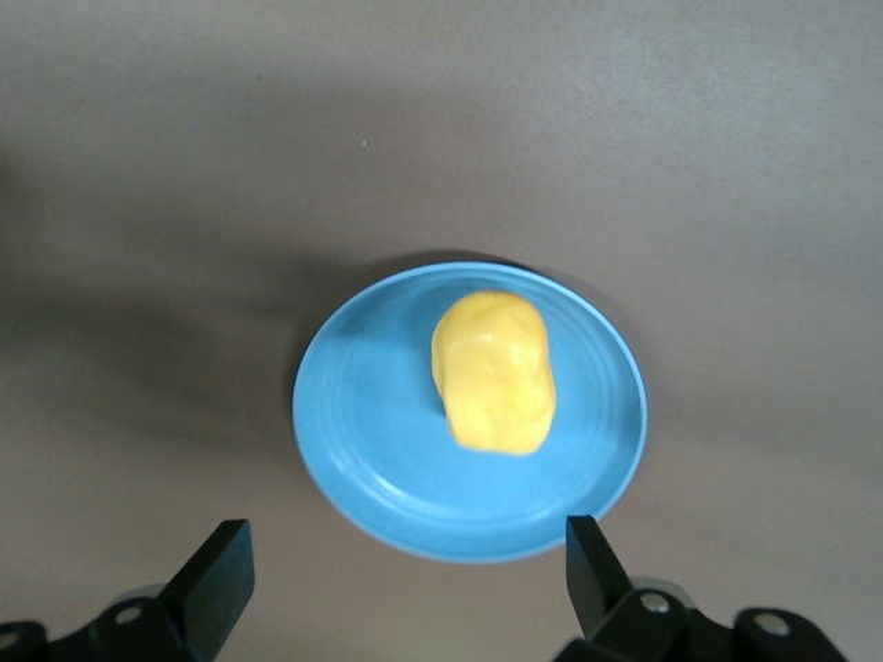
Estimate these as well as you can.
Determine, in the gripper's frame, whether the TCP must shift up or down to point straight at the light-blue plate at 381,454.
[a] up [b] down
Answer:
b
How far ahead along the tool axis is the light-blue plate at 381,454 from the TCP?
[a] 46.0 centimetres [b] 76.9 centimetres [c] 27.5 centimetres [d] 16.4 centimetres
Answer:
d
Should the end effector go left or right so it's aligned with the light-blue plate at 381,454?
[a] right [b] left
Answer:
b
